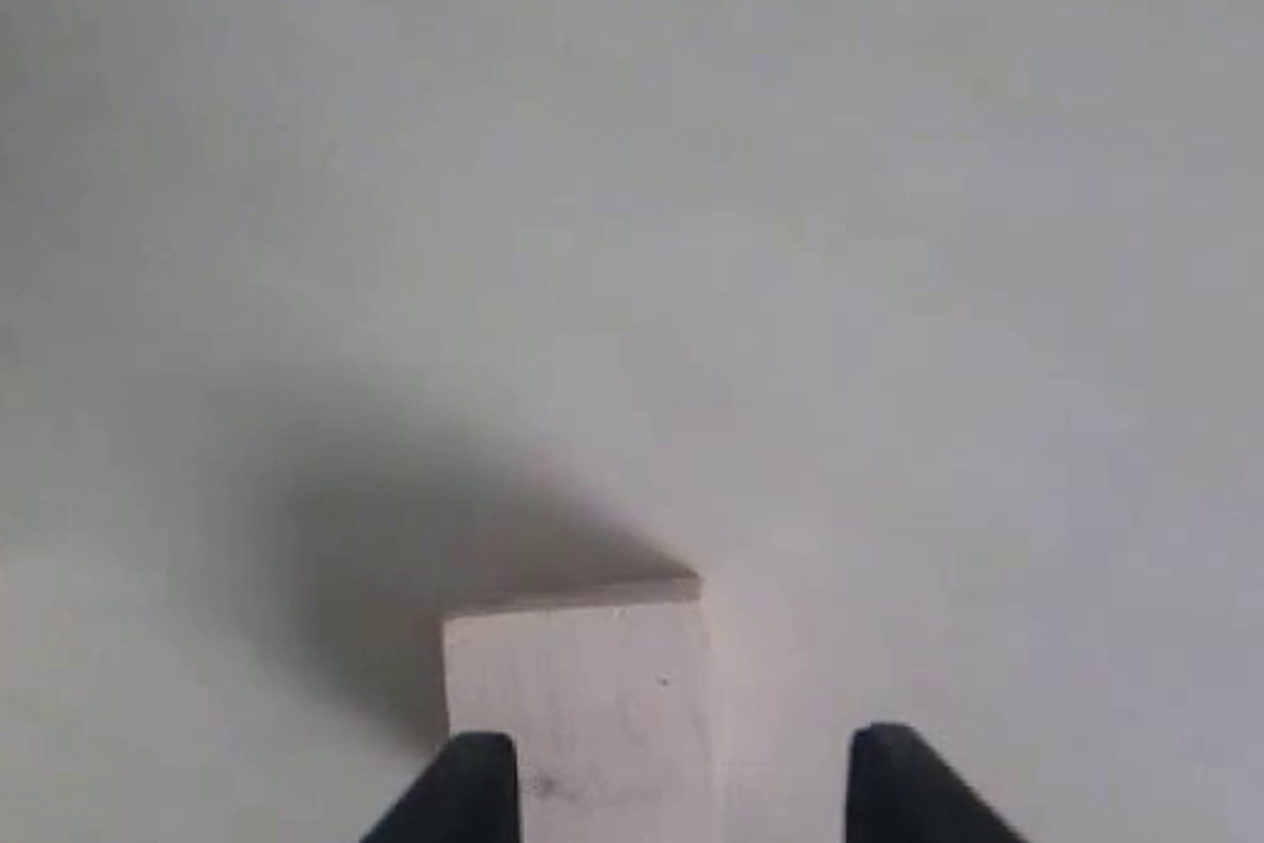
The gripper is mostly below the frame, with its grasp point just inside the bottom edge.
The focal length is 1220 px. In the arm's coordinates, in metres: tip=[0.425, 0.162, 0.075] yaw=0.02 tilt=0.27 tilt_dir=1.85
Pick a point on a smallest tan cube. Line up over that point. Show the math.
Smallest tan cube: pixel (592, 678)
Spot straight below the gripper: (699, 681)
Gap right in the image ≈ -0.016 m
Gap up in the image ≈ 0.000 m
Image right, in the arm's axes = (cos(yaw), sin(yaw)) = (cos(0.02), sin(0.02)) = (1.000, 0.020)
Image up, in the arm's axes = (-sin(yaw), cos(yaw)) = (-0.020, 1.000)
Move = gap right · image right + gap up · image up = -0.016 · (1.000, 0.020) + 0.000 · (-0.020, 1.000) = (-0.016, 0.000) m
Goal = tip + move = (0.425, 0.162) + (-0.016, 0.000) = (0.409, 0.162) m
Distance to move = √((-0.016)² + 0.000²) = 0.016 m
Lined up before the move (within 0.02 m)? 0.016 < 0.02, so yes
